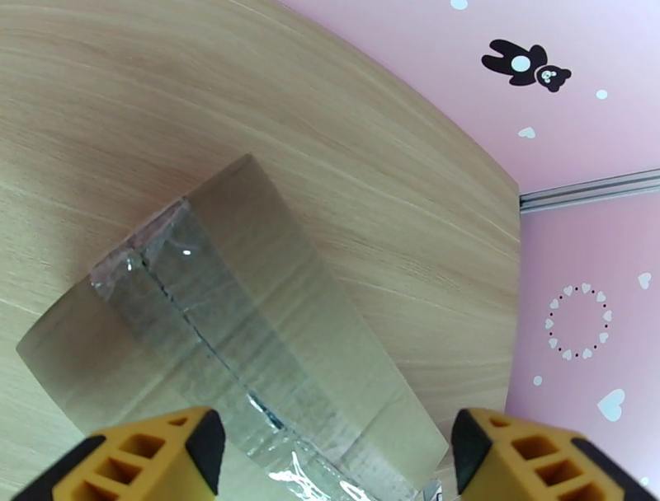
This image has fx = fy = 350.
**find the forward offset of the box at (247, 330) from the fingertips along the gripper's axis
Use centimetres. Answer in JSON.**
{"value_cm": 5.1}

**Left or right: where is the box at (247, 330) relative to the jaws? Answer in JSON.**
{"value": "left"}

